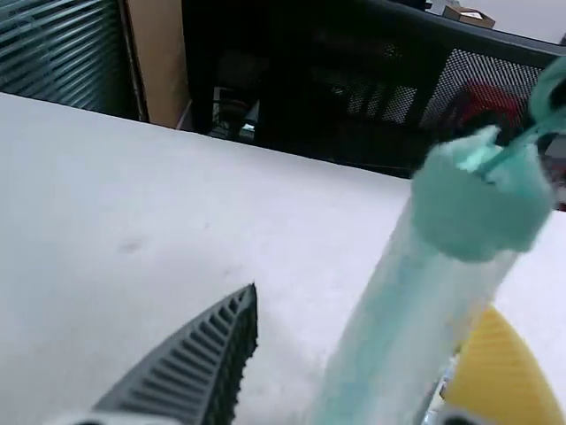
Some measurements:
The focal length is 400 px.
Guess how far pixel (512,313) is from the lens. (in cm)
38.4 cm
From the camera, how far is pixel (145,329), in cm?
30.8 cm
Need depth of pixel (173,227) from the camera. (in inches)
15.7 in
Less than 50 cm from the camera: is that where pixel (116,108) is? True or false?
False
